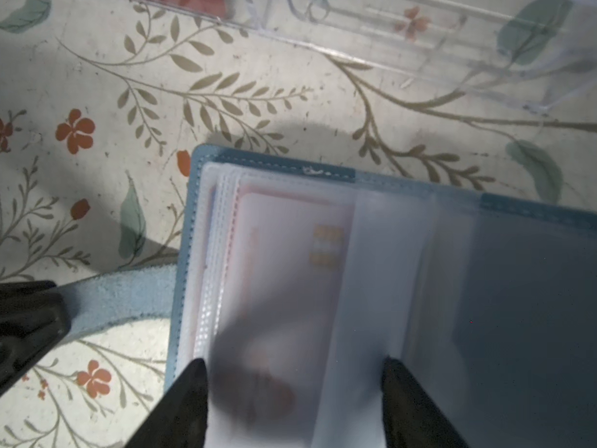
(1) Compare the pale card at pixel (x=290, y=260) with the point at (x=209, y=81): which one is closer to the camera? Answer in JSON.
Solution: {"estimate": "pale card at pixel (x=290, y=260)"}
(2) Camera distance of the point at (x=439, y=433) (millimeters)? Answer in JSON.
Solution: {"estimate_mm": 71}
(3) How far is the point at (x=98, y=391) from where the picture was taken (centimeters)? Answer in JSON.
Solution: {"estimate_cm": 14.3}
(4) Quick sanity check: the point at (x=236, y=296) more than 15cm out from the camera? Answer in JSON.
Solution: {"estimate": false}
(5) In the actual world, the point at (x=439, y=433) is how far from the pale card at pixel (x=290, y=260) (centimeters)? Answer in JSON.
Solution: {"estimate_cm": 4.8}
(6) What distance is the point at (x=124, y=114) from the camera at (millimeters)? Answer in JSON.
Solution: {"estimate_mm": 124}
